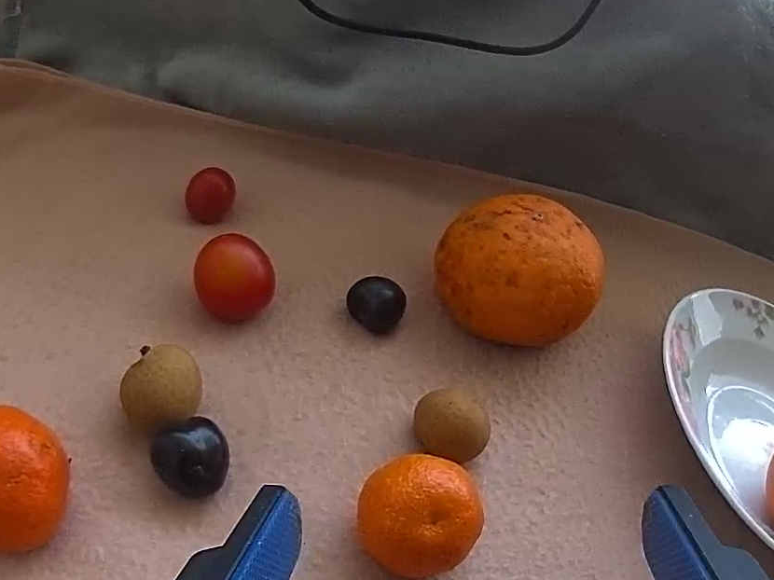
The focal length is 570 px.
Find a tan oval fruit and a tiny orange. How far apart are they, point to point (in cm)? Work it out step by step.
Tan oval fruit: pixel (158, 389), depth ≈ 15.7 cm
Tiny orange: pixel (418, 523), depth ≈ 15.2 cm
Gap in the image plane ≈ 8.9 cm
Depth gap = 15.7 − 15.2 = 0.5 cm
Straight-line distance = √(gap in the image plane² + depth gap²) = √(8.9² + 0.5²) = 8.9 cm
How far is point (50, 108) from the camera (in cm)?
23.4
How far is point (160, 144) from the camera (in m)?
0.264
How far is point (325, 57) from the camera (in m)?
0.271
